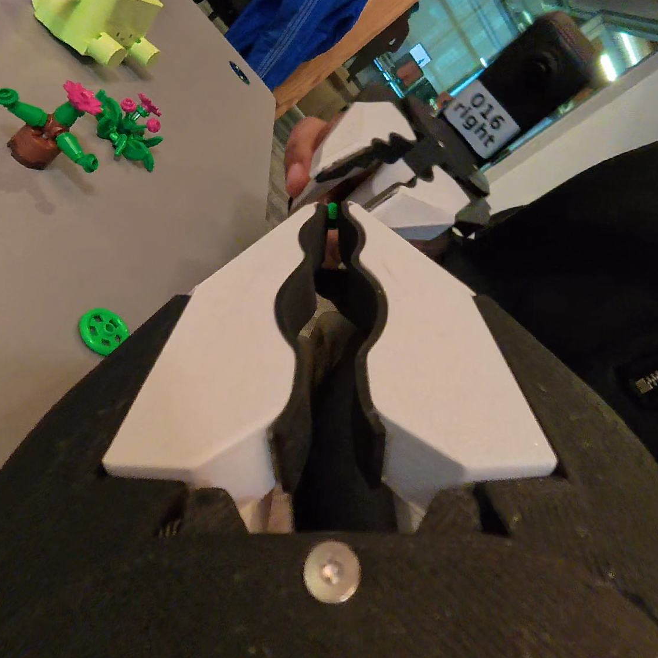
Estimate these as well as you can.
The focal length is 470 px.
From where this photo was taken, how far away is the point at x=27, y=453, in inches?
2.8 in.

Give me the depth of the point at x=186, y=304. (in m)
0.094 m.

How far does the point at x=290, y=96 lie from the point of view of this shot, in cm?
263.9 cm.

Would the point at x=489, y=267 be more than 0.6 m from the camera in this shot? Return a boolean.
False

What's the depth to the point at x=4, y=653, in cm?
5.1 cm.

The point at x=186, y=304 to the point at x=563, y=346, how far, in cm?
25.0 cm.

